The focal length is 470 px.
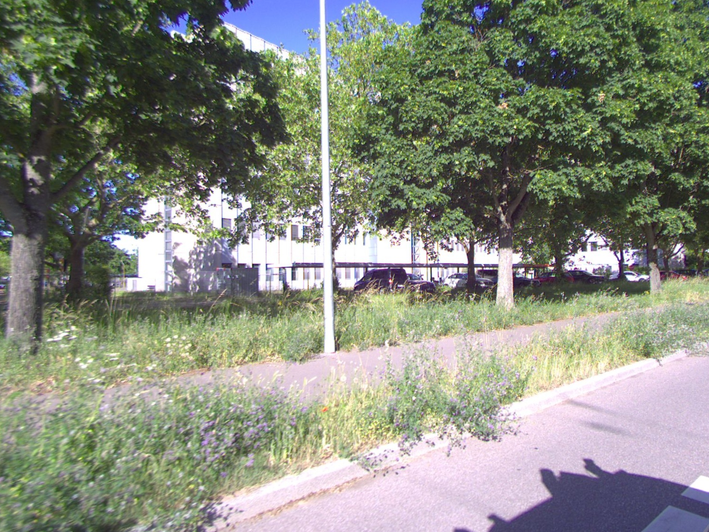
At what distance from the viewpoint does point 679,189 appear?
19635 millimetres

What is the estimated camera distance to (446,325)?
1014 cm

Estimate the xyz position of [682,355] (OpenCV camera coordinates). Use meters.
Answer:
(5.58, 1.47, 7.76)

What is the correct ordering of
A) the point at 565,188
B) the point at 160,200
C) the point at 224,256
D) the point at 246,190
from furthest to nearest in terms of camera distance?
the point at 224,256
the point at 246,190
the point at 160,200
the point at 565,188

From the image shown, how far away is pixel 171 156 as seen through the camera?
29.3ft

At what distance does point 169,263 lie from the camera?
175 ft

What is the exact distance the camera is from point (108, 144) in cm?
801

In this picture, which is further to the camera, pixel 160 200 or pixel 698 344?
pixel 160 200

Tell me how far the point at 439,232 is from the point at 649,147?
746 cm

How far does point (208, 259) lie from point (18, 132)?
4125 cm

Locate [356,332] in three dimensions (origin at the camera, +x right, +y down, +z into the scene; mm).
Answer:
(38, 1215, 8844)

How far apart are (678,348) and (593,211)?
9.99 metres

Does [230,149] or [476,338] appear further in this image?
[476,338]

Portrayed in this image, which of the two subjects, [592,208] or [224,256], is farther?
[224,256]

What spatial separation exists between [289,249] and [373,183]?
136 feet

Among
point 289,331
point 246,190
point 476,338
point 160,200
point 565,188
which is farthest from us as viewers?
point 246,190

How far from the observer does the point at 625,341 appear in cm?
746

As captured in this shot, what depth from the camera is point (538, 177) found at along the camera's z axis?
10619 mm

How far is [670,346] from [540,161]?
6317mm

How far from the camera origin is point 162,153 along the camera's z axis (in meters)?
8.79

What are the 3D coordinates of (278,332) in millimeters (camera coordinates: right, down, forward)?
(-1325, 1134, 8332)

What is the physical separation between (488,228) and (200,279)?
120ft

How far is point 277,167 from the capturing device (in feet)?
71.0
